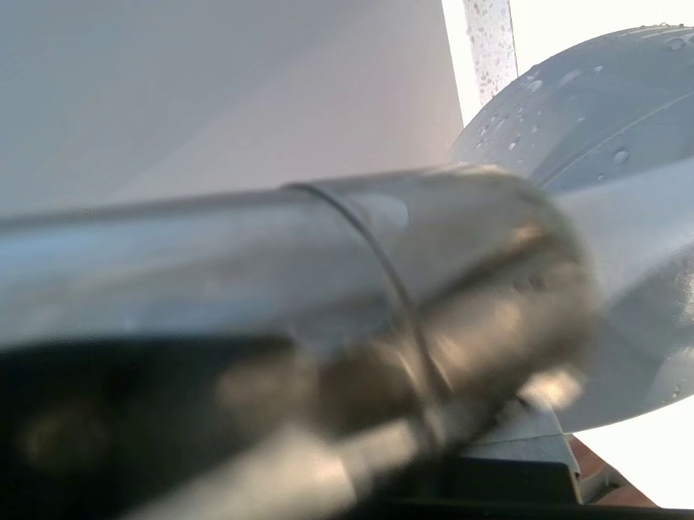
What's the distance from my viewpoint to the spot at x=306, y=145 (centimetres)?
I'd say 32.4 cm.
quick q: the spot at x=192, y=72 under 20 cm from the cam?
no
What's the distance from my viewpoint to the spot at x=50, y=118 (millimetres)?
It's 265 mm away.
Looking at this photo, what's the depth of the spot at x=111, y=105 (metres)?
Maybe 0.273 m.
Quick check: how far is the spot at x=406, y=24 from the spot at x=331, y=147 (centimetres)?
That's roughly 10.2 cm.
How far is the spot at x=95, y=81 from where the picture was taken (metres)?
Depth: 0.267 m.
